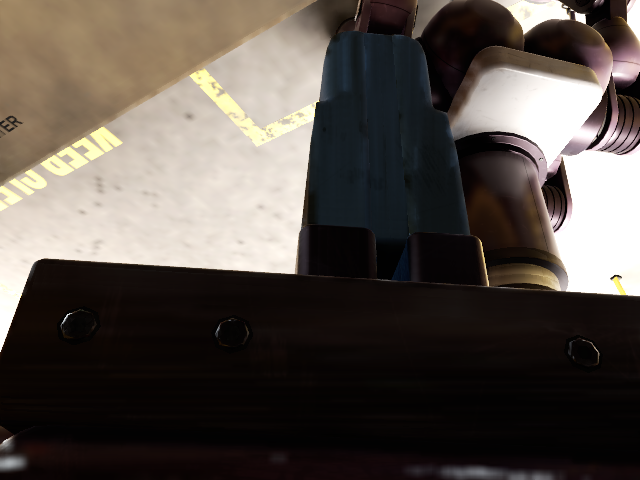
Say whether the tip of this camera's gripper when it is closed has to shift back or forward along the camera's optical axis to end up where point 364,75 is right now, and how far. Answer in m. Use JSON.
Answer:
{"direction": "back", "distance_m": 0.025}

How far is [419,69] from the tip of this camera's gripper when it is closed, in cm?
2.4

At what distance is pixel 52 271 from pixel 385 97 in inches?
2.52

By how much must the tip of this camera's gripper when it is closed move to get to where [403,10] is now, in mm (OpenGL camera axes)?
(116, 314, -688)

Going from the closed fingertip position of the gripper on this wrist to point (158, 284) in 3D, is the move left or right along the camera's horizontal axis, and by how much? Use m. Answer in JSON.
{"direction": "left", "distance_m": 0.030}

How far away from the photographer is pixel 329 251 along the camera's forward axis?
0.08 meters

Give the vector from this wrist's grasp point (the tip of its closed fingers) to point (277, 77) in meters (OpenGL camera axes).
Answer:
(-0.124, 0.403, -1.320)

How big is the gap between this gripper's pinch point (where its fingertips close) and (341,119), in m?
0.03

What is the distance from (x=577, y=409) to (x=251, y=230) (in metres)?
1.94

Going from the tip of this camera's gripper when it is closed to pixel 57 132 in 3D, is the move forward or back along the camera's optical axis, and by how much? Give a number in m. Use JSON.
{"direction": "forward", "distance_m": 0.178}

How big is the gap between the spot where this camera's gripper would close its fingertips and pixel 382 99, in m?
0.03

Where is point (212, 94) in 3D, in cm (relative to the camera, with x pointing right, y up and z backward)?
(-29.8, 40.4, -149.9)

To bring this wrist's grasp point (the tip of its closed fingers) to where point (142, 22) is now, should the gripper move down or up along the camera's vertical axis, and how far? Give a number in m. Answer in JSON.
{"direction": "up", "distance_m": 0.068}

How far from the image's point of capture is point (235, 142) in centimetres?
163.9

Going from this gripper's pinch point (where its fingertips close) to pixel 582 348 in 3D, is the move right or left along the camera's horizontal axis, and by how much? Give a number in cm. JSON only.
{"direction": "right", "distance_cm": 2.2}

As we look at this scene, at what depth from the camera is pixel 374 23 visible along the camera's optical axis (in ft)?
2.72

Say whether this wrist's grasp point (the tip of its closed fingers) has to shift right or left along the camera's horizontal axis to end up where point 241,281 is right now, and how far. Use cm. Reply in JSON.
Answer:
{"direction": "left", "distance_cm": 2.0}

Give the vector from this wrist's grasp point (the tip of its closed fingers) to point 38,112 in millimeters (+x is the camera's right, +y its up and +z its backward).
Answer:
(-163, 37, -167)

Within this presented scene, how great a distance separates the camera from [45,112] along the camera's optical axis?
0.29 meters

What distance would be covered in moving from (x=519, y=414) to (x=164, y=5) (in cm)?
23.9
